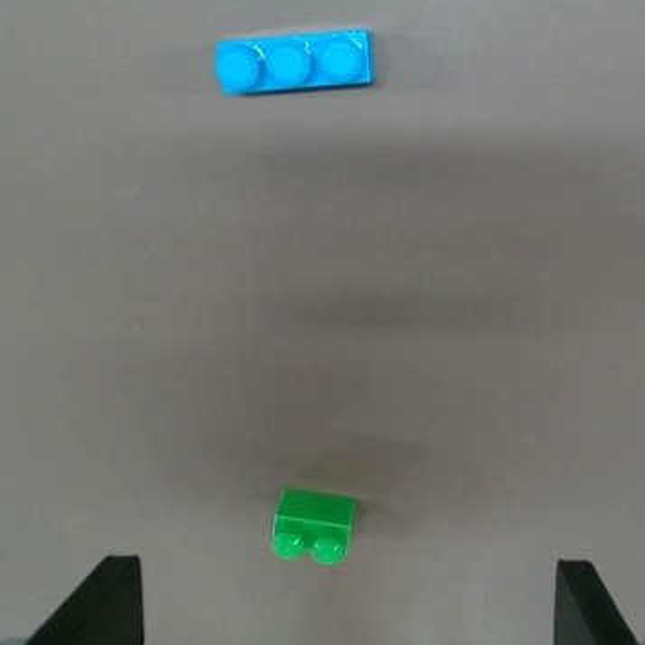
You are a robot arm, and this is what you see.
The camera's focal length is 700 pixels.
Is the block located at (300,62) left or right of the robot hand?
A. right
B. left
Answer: B
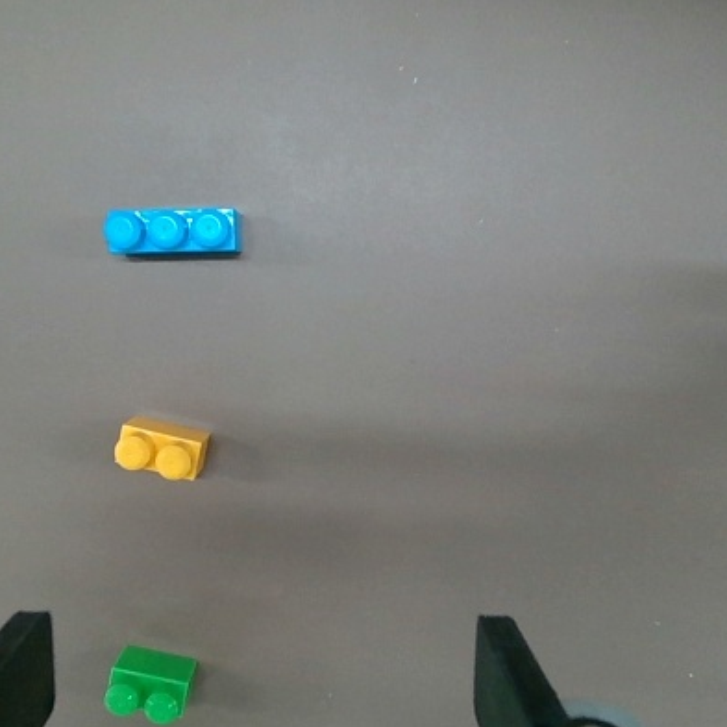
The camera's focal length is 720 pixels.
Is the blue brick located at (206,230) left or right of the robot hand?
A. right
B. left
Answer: B
